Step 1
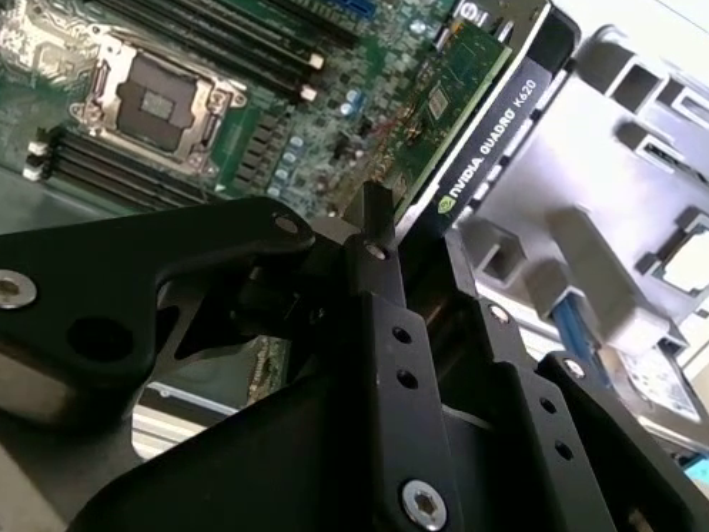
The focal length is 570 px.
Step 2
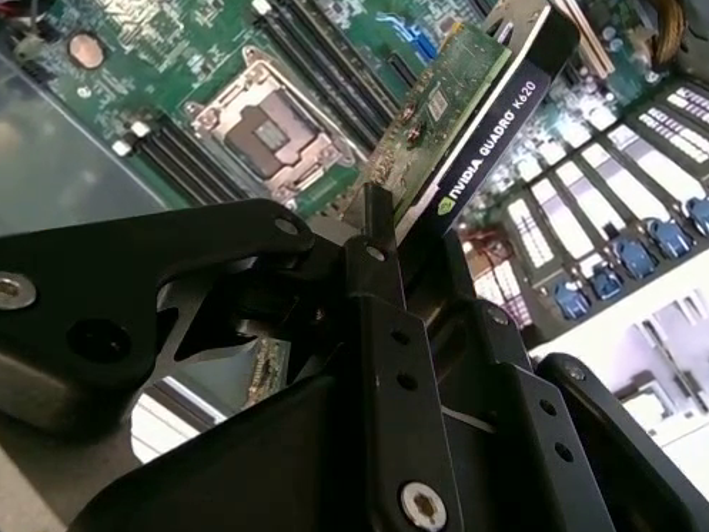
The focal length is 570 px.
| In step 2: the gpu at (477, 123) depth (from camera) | 13 cm |
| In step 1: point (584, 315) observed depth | 40 cm |
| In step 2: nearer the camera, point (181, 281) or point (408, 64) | point (181, 281) |
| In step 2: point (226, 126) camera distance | 38 cm |
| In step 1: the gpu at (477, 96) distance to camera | 12 cm |
